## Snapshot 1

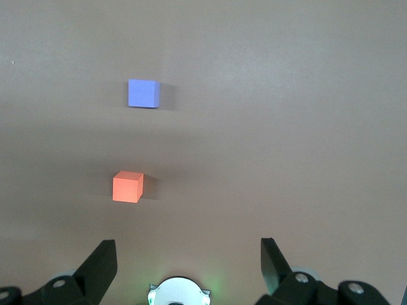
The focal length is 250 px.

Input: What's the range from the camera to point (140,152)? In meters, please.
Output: 0.655
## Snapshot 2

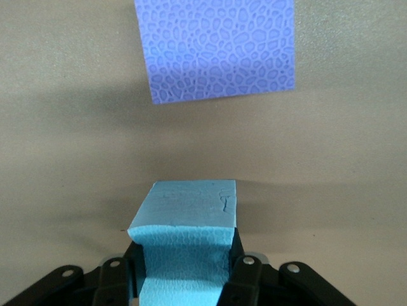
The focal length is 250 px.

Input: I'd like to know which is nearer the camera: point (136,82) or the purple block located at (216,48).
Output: purple block located at (216,48)
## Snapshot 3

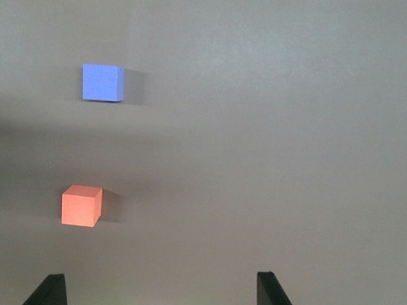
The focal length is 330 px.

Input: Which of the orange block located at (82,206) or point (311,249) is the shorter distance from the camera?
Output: orange block located at (82,206)
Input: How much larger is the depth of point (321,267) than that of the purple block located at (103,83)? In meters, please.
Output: 0.154
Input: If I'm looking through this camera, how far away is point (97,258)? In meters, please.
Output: 0.687
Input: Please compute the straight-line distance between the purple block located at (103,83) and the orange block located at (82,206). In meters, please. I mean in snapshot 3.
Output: 0.233
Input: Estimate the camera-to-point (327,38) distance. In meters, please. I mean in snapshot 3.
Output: 0.608
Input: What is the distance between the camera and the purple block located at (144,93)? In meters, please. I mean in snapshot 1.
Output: 0.560
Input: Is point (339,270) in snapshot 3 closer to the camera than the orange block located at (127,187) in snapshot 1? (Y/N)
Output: N.
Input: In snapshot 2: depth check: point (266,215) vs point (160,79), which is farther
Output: point (266,215)
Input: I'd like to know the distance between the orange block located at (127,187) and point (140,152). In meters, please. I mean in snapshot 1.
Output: 0.097
